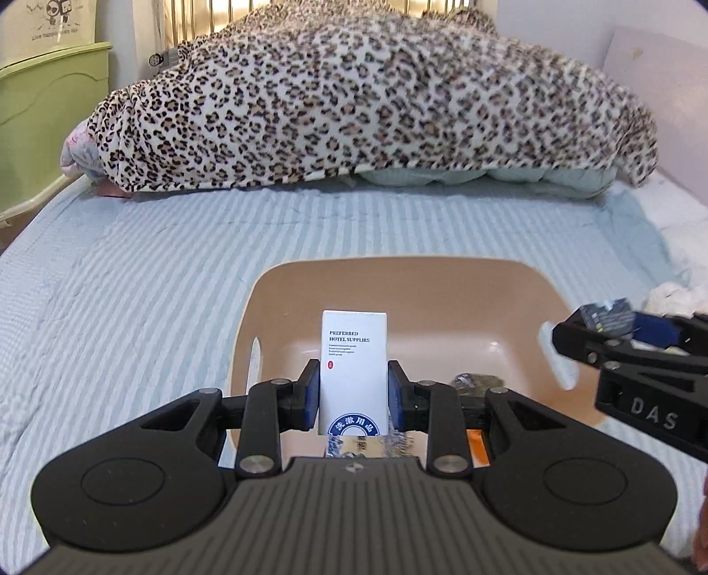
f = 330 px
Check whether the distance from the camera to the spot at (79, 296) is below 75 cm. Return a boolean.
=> True
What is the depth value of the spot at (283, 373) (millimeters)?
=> 334 mm
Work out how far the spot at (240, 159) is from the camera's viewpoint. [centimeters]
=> 59.0 cm
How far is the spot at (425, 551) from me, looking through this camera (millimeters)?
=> 38 mm
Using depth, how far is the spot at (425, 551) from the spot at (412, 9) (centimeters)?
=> 196.1 cm
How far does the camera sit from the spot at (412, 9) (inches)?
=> 49.5 in
